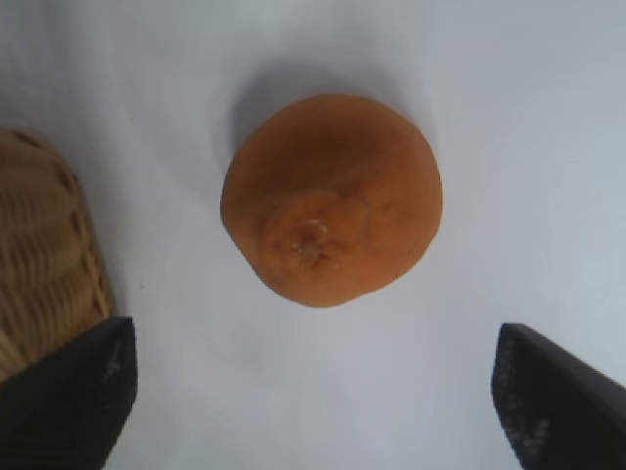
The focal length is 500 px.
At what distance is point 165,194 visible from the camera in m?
0.240

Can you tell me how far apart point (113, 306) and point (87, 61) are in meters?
0.118

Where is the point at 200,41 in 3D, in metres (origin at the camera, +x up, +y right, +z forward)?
(0.078, -0.050, 0.217)

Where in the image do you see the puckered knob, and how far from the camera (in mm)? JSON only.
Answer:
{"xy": [311, 242], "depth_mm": 148}

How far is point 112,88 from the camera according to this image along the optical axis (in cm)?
23.1

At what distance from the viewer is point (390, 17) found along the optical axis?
20.0 cm

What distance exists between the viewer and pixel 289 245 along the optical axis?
150mm

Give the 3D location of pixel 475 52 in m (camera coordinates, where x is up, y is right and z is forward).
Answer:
(0.067, 0.062, 0.198)

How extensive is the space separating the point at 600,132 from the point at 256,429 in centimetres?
21.2

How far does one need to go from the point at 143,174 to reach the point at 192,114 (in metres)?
0.039

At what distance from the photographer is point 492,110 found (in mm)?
203

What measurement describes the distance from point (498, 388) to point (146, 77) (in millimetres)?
191

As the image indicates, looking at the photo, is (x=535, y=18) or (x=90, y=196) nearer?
(x=535, y=18)

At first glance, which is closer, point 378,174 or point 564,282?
point 378,174

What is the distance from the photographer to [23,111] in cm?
24.2

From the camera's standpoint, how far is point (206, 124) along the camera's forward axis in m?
0.227

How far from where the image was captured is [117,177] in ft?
0.793
